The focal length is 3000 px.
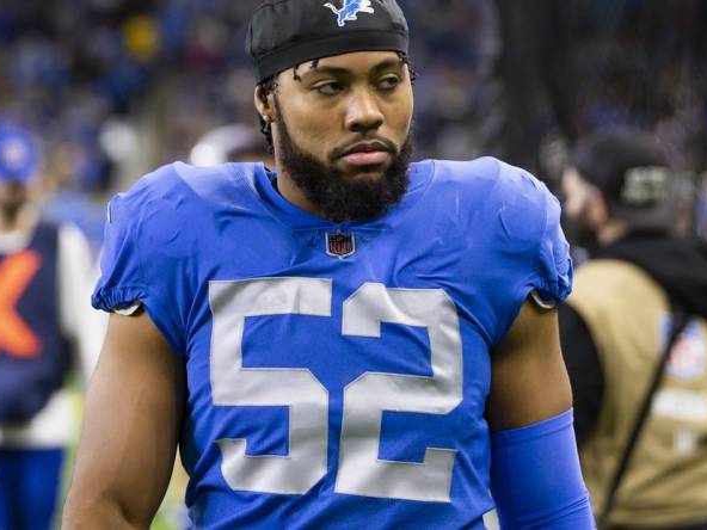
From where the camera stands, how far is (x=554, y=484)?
445 cm

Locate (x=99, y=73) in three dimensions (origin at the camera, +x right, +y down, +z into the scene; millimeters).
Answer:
(-3421, -2584, 40487)

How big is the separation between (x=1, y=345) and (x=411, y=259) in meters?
7.70

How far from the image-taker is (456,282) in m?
4.20

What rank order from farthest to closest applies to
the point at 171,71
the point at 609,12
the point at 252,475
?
the point at 171,71, the point at 609,12, the point at 252,475

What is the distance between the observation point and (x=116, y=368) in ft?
14.0

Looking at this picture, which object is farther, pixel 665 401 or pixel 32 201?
pixel 32 201

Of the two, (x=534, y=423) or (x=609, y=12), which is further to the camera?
(x=609, y=12)

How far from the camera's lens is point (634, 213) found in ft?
24.9

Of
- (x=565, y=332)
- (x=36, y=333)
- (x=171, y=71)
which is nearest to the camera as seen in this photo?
(x=565, y=332)

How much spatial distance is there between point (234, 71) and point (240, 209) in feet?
113

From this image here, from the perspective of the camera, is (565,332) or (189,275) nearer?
(189,275)

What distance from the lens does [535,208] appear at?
14.3ft

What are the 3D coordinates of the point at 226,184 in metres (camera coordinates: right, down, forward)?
(-0.19, -0.12, 4.39)

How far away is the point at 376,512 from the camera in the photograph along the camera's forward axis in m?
4.11

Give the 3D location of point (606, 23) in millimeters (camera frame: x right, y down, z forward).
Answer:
(726, -696, 8644)

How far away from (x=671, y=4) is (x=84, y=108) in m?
30.4

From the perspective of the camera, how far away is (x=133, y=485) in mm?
4272

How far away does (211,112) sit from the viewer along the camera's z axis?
124 ft

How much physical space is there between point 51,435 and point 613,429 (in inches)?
186

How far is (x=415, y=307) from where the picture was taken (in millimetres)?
4176

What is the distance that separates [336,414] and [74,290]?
7.77 metres

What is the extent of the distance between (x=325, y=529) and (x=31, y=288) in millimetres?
7733
